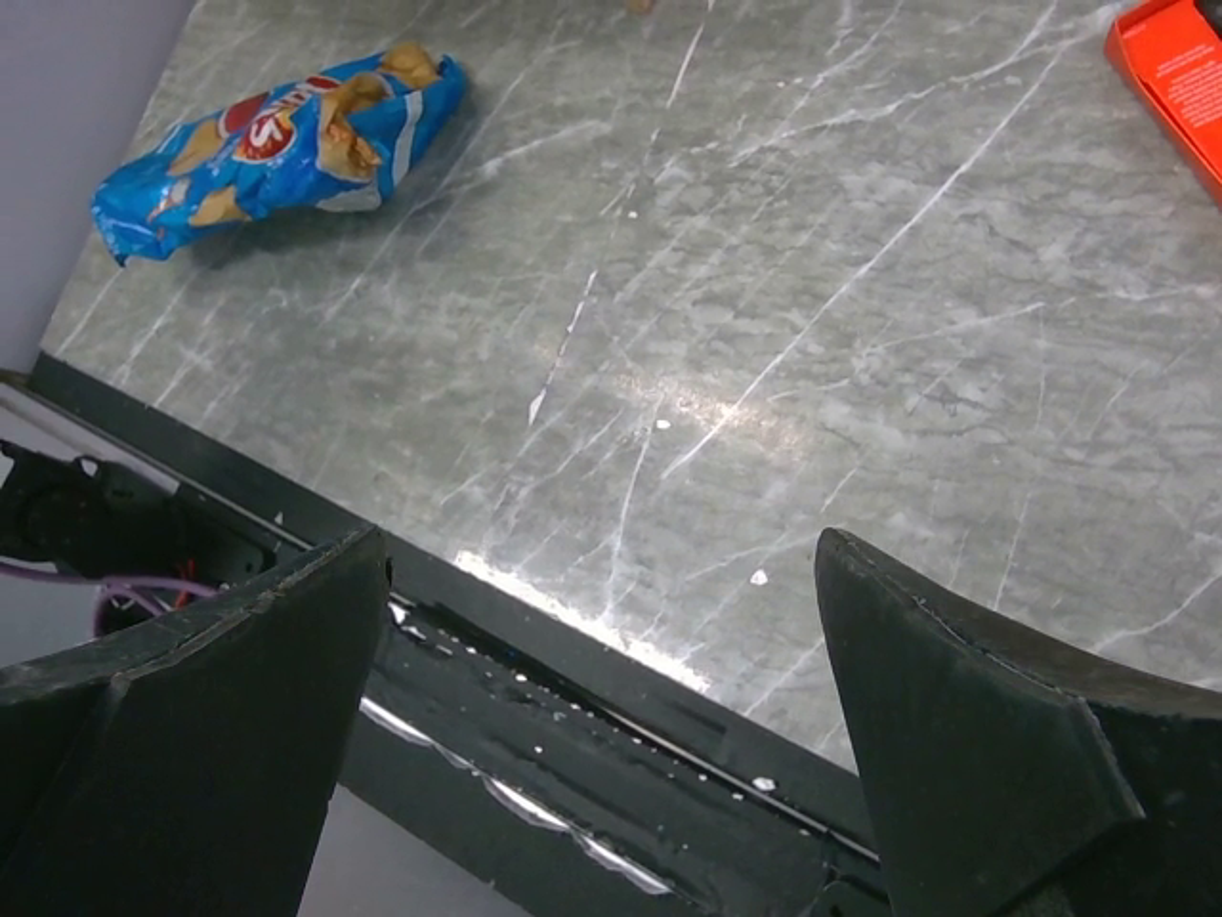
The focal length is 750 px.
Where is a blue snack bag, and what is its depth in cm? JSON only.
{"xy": [329, 142], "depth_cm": 44.4}
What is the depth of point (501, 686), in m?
0.46
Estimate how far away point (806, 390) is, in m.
0.43
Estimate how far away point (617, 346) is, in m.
0.47
